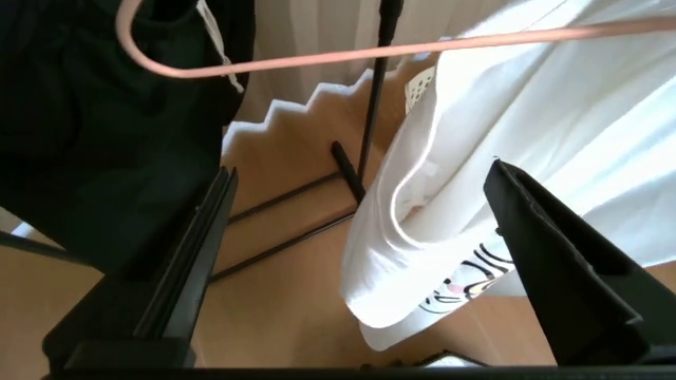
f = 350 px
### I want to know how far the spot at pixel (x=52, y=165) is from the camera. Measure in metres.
0.277

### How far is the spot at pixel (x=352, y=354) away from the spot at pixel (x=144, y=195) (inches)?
34.2

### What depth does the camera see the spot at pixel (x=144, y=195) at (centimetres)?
36.9

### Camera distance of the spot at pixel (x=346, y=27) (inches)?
40.8

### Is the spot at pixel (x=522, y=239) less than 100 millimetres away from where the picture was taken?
no

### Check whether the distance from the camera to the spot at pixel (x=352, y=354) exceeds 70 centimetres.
yes

